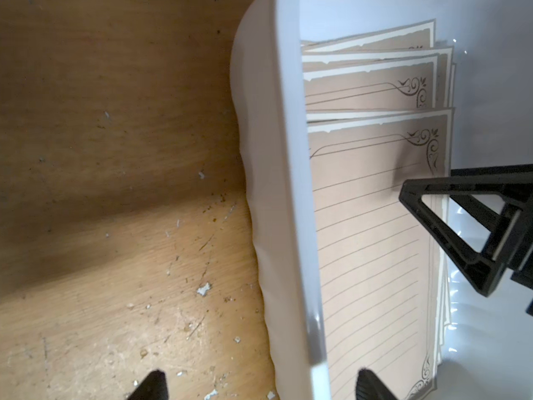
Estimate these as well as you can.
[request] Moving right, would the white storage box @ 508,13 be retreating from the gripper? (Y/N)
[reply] Y
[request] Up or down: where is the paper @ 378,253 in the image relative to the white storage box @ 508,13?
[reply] down
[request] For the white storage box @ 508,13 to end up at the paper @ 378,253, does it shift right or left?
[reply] left
